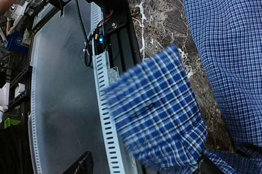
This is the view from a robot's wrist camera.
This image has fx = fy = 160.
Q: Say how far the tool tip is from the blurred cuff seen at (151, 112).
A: 32 millimeters.
